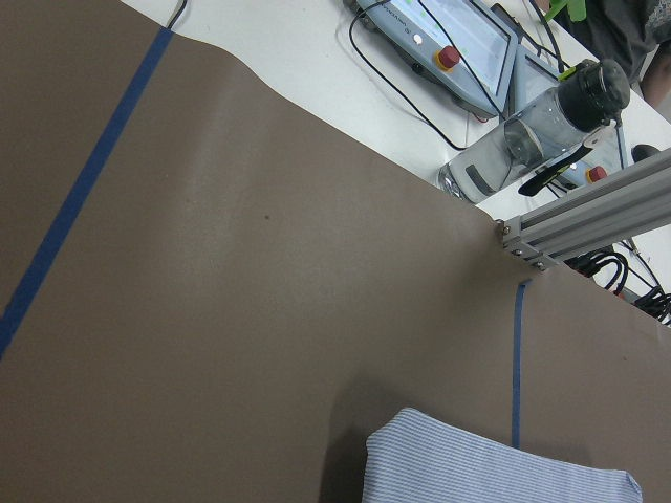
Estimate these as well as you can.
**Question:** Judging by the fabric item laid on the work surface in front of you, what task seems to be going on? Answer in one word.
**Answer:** Folding

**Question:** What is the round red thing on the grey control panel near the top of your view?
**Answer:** An emergency stop button

**Question:** How much more depth does the spot at pixel column 395, row 157 have than the spot at pixel column 107, row 323 in centimeters? Digits only.
**Answer:** 33.8

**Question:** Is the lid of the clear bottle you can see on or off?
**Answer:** It's on

**Question:** If I'm looking through this camera, how far away is the bottle located at column 535, row 137 in centimeters? Digits only.
**Answer:** 54.2

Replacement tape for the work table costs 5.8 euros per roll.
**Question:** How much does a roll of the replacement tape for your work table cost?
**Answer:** It costs 5.8 euros per roll.

